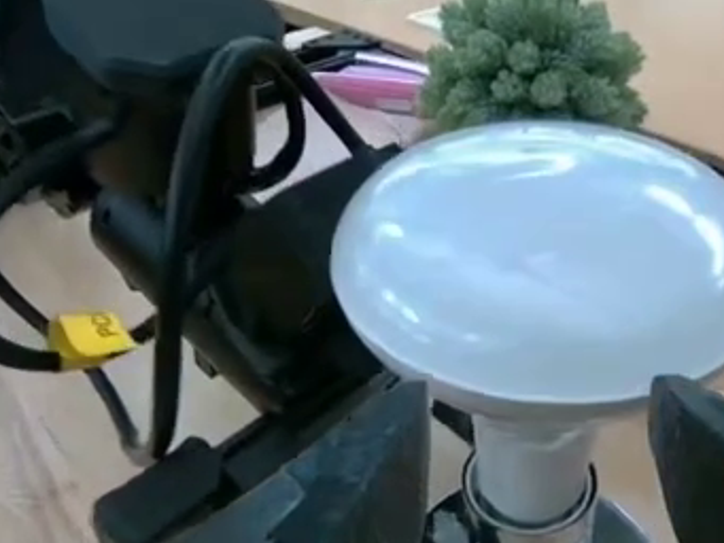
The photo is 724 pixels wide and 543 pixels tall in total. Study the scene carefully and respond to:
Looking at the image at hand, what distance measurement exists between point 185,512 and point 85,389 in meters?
0.213

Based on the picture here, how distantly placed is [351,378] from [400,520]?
5.88 inches

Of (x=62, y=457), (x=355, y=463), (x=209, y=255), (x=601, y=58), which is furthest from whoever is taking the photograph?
(x=601, y=58)

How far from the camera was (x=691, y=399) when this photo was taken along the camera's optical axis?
0.291ft

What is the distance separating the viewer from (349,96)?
2.054 feet

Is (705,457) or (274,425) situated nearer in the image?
(705,457)

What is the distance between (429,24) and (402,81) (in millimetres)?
307

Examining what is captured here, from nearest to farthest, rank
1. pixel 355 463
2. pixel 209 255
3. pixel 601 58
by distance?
pixel 355 463, pixel 209 255, pixel 601 58

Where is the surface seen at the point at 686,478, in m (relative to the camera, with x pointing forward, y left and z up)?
(0.088, -0.044, -0.028)

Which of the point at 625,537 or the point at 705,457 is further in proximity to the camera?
the point at 625,537

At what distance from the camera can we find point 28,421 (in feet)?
1.219

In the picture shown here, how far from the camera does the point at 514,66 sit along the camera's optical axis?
1.305 ft

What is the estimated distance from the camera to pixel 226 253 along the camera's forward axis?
0.211 meters

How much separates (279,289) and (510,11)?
272mm

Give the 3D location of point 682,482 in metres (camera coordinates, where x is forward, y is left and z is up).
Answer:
(0.089, -0.044, -0.029)

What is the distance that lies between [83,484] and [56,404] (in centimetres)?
6.2

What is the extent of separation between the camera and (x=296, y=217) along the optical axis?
0.205m

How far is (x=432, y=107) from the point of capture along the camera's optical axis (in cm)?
44.5

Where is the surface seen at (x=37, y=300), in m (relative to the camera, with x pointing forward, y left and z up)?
(0.458, 0.193, -0.018)

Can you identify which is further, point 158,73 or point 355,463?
point 158,73

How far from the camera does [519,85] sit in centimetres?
39.6

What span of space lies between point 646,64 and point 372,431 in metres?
0.713

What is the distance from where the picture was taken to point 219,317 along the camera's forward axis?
223 millimetres
